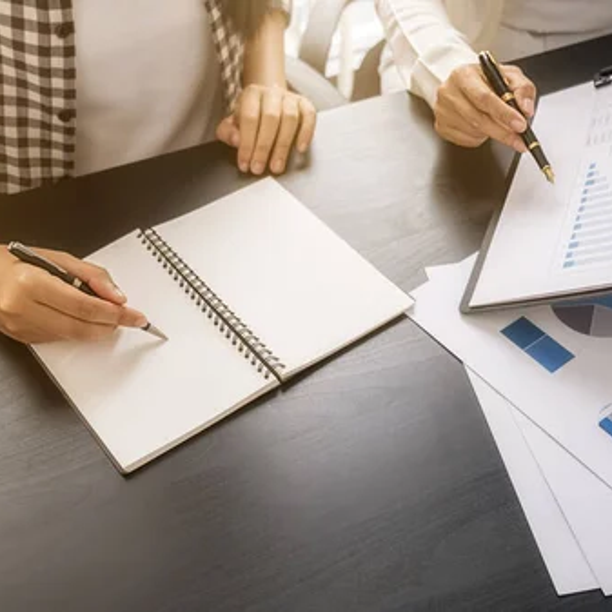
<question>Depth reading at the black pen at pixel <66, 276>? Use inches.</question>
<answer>29.3 in</answer>
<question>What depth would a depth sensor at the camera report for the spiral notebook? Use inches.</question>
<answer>30.3 in</answer>
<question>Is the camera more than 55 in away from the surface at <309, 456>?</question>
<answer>no</answer>
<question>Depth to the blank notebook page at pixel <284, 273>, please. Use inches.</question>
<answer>31.7 in</answer>
